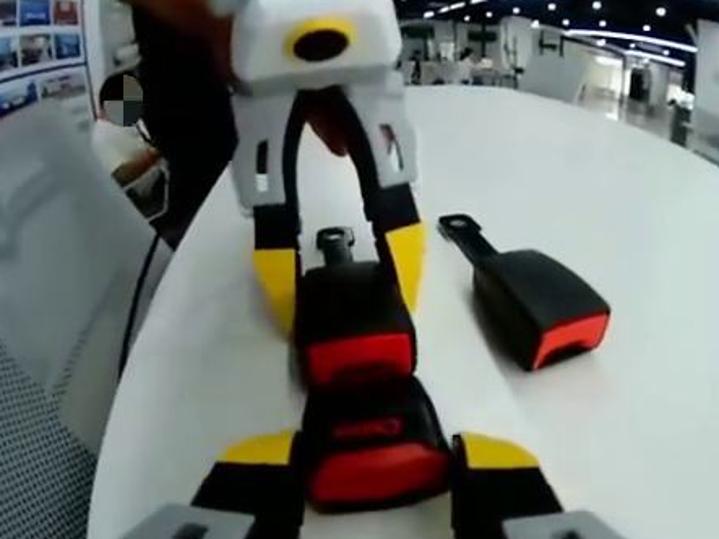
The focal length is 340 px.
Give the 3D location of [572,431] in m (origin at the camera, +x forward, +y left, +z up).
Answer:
(0.116, -0.093, -0.069)

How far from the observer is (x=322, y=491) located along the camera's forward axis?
0.091 m

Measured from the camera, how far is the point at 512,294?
0.153 metres

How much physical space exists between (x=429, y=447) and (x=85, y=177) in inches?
11.72

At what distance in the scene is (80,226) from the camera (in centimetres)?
19.0

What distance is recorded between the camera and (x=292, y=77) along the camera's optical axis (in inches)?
5.24

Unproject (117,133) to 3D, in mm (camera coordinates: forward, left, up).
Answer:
(1377, 1276, 732)

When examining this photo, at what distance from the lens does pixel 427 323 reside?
0.182 m

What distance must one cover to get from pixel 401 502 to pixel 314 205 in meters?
0.275

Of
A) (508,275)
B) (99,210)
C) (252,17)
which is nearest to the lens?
(252,17)

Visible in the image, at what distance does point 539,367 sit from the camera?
0.462 ft

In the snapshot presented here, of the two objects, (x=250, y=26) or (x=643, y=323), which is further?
(x=643, y=323)

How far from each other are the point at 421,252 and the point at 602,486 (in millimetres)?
143

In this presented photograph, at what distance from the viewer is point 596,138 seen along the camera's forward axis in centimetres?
56.9

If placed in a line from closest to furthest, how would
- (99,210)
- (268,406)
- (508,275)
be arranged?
(268,406) → (508,275) → (99,210)

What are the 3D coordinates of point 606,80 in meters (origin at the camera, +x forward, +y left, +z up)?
(4.066, -4.170, 3.324)

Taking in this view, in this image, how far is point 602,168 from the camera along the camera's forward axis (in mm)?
405

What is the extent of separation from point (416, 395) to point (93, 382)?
194mm

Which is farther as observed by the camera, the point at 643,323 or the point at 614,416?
the point at 643,323

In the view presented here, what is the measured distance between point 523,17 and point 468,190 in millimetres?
6518

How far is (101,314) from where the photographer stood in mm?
187

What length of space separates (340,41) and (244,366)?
0.159m

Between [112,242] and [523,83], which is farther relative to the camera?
[523,83]
